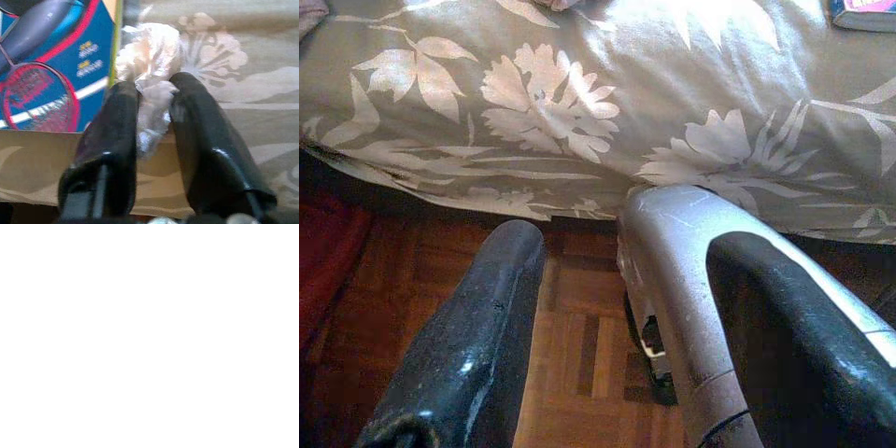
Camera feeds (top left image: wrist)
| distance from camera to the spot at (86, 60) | 107 mm |
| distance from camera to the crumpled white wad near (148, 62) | 103 mm |
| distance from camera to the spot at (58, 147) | 133 mm |
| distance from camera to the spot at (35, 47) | 116 mm |
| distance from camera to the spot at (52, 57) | 113 mm |
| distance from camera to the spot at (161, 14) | 109 mm |
